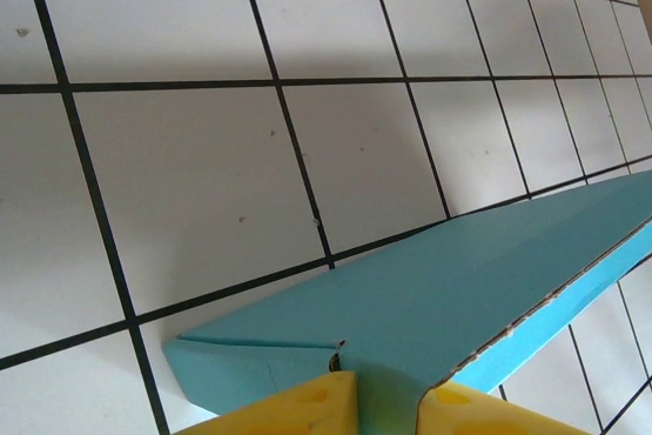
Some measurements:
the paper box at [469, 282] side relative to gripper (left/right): right
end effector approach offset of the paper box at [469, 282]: 46 mm
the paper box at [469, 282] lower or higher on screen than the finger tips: higher
